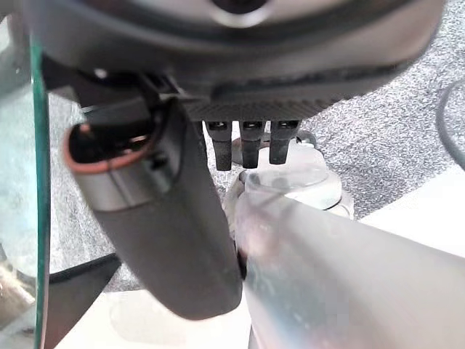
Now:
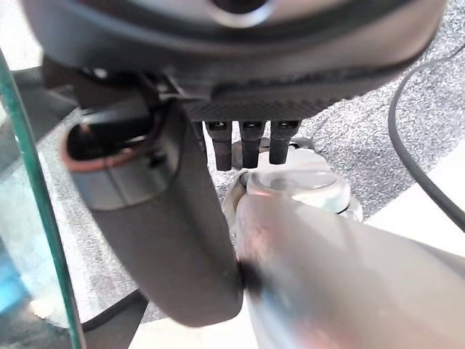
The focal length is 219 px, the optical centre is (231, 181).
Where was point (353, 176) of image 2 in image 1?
[345, 180]
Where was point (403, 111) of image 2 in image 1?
[404, 126]
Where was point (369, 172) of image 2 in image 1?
[360, 179]
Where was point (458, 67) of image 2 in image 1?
[463, 95]
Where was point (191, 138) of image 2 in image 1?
on the gripper
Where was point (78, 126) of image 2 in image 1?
on the gripper
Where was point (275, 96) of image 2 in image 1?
on the gripper
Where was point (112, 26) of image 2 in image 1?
on the gripper
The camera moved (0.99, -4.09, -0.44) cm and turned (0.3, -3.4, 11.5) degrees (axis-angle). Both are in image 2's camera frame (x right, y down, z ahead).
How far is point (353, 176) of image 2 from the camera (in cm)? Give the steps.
Match in image 1: (345, 180)
Lens distortion: small
Without the rotation = (345, 180) rotated by (-0.3, 3.4, -11.5) degrees = (359, 156)
Parallax in y = 156 - 176 = -20 px
Pixels from centre = 156 - 181 = -25 px
Depth = (focal length · move down - pixels from centre · move ahead) / parallax = (219 · (-4.09) - (-25) · (-0.44)) / (-20) = (-895.71 - 11) / (-20) = -906.71 / (-20) = 45.3 cm
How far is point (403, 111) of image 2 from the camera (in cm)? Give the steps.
Match in image 1: (404, 126)
Lens distortion: small
Without the rotation = (404, 126) rotated by (-0.3, 3.4, -11.5) degrees = (410, 88)
Parallax in y = 88 - 111 = -23 px
Pixels from centre = 88 - 181 = -93 px
Depth = (focal length · move down - pixels from centre · move ahead) / parallax = (219 · (-4.09) - (-93) · (-0.44)) / (-23) = (-895.71 - 40.92) / (-23) = -936.63 / (-23) = 40.7 cm
